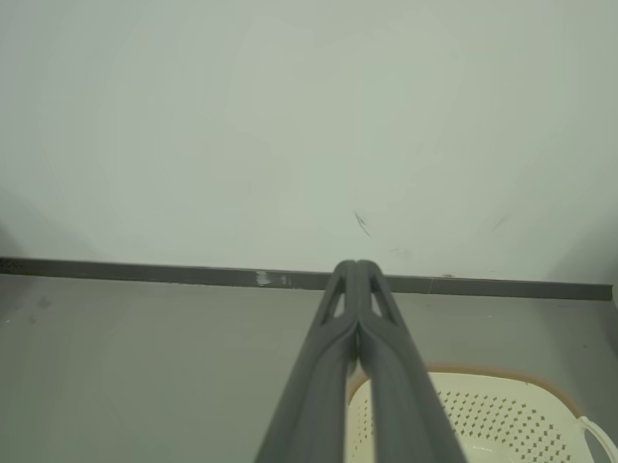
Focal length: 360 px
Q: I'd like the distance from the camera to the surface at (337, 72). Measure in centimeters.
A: 49.2 cm
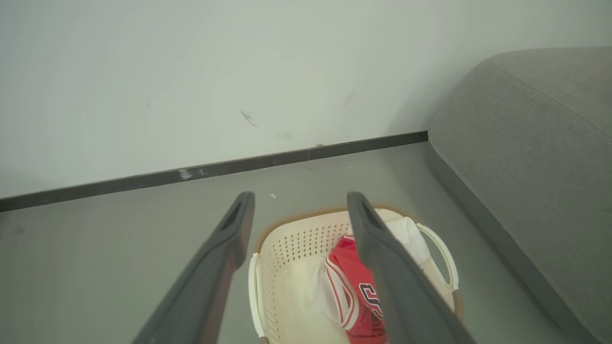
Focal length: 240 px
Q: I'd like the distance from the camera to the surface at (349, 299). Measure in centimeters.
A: 38.7 cm
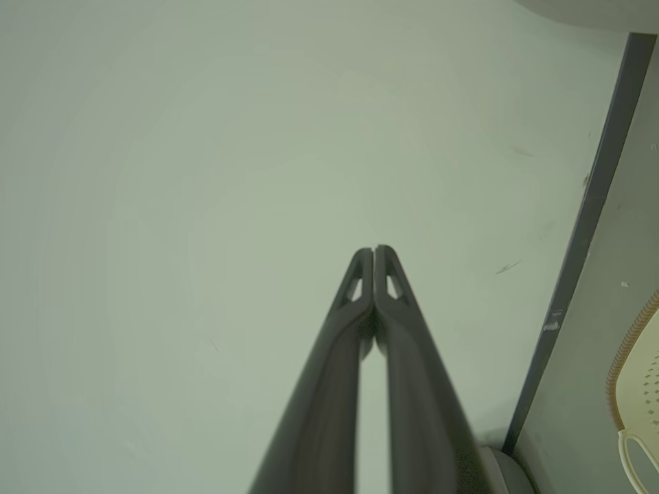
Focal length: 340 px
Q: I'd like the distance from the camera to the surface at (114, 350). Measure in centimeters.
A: 75.1 cm
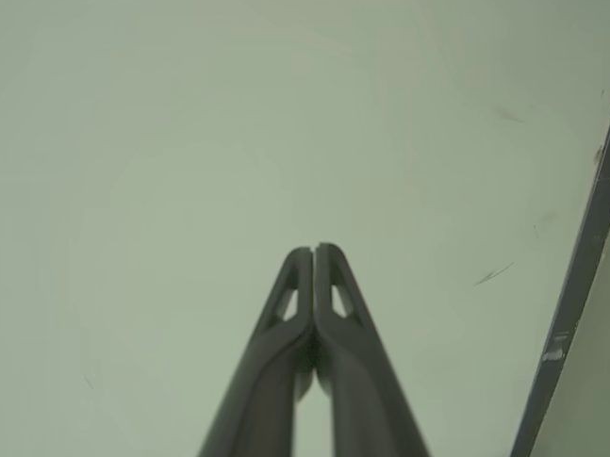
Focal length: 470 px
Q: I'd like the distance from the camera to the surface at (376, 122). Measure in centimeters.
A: 54.2 cm
